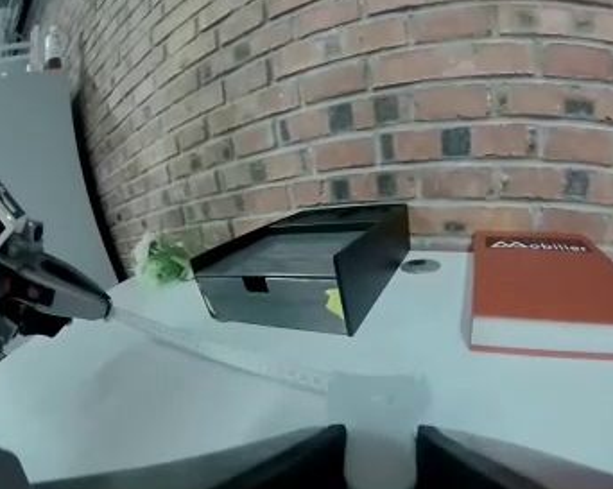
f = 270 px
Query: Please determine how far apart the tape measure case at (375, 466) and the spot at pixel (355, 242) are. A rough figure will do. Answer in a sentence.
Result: My estimate is 0.19 metres.
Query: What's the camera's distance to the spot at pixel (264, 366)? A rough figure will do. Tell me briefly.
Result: Around 0.22 metres.
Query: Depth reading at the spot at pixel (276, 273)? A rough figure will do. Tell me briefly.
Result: About 0.27 metres from the camera.
